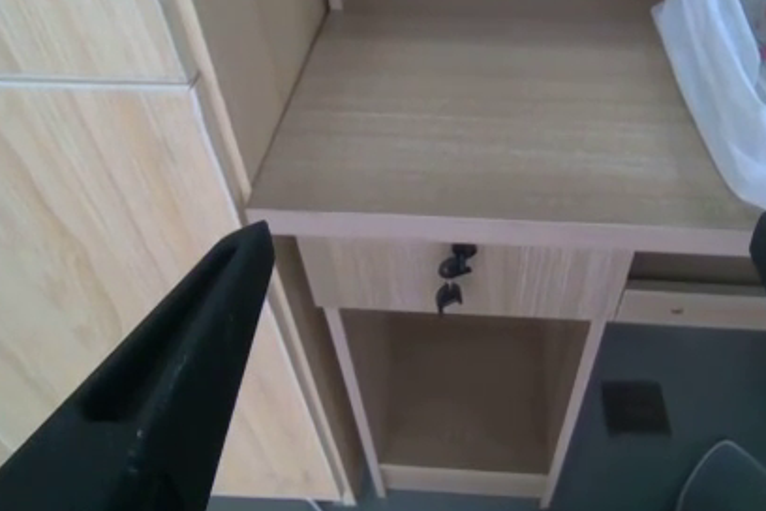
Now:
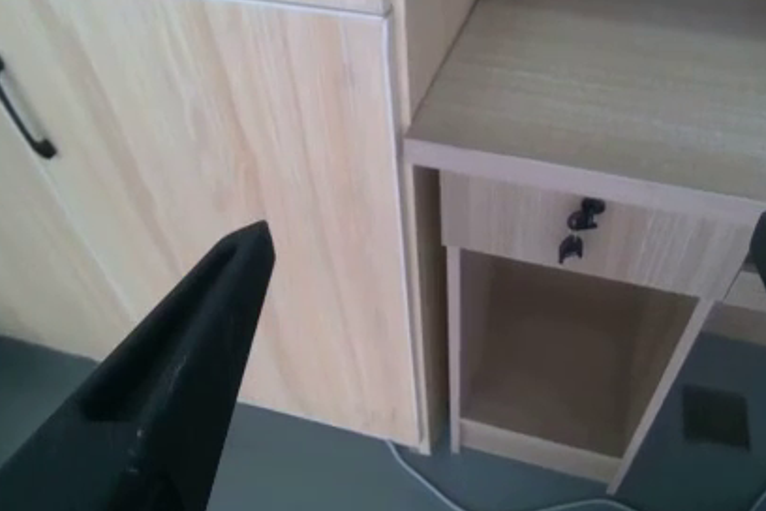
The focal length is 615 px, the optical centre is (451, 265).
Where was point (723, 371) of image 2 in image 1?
[635, 360]
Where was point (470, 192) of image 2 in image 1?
[332, 253]
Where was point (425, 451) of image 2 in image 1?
[349, 502]
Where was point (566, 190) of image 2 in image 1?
[432, 239]
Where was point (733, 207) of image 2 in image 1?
[604, 234]
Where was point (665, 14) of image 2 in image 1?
[514, 28]
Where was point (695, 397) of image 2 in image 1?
[611, 392]
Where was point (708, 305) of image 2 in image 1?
[601, 325]
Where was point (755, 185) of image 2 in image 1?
[623, 207]
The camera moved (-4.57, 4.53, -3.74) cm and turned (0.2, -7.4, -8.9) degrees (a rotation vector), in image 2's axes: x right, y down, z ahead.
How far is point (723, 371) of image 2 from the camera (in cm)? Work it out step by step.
Match in image 1: (635, 360)
Lens distortion: small
With the camera's turn undone = (635, 360) rotated by (-0.2, 7.4, 8.9) degrees = (707, 402)
Parallax in y = 402 - 371 = 31 px
Pixels from centre = 402 - 265 = 137 px
Depth = (focal length * move down - pixels from centre * move ahead) / parallax = (615 * 4.53 - 137 * (-3.74)) / 31 = (2785.95 - (-512.38)) / 31 = 3298.33 / 31 = 106.4 cm
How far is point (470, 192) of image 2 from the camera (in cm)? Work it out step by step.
Match in image 1: (332, 253)
Lens distortion: small
With the camera's turn undone = (332, 253) rotated by (-0.2, 7.4, 8.9) degrees = (416, 243)
Parallax in x = 416 - 470 = -54 px
Pixels from centre = 416 - 451 = -35 px
Depth = (focal length * move right - pixels from centre * move ahead) / parallax = (615 * (-4.57) - (-35) * (-3.74)) / (-54) = (-2810.55 - 130.9) / (-54) = -2941.45 / (-54) = 54.5 cm
